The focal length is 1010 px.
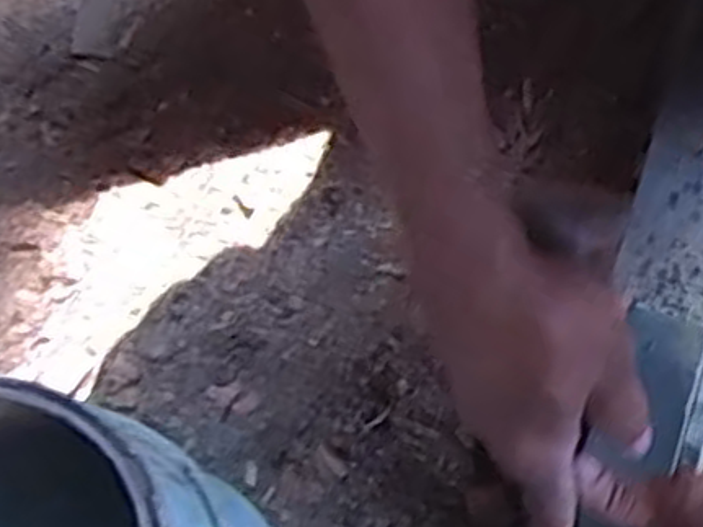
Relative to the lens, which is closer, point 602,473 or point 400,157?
point 400,157

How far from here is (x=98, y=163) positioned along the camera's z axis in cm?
72.2

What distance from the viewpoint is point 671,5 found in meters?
0.607

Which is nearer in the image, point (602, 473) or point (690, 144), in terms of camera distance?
point (602, 473)

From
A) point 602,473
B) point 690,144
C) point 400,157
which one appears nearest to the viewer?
point 400,157

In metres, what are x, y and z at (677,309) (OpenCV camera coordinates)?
(0.179, 0.024, 0.538)

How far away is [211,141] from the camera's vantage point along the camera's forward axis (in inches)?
27.84

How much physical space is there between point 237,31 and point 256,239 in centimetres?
14.9

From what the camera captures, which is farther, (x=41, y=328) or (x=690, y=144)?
(x=41, y=328)

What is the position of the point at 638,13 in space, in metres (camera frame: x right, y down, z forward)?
(0.178, -0.157, 0.620)

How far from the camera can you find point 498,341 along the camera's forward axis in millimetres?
386

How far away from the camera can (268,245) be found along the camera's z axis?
0.674 meters

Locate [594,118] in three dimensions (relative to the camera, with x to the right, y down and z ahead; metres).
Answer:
(0.149, -0.091, 0.617)

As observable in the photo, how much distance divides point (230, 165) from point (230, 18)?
0.109 m

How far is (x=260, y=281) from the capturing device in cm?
66.5

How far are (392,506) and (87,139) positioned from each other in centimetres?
32.1

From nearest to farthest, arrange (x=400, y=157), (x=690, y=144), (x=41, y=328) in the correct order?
(x=400, y=157), (x=690, y=144), (x=41, y=328)

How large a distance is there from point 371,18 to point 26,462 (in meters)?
0.303

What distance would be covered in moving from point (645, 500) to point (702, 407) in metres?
0.100

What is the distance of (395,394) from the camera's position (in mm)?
611

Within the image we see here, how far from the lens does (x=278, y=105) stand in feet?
2.307

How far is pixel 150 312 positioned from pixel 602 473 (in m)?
0.332

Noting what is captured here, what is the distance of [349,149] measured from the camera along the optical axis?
2.224ft
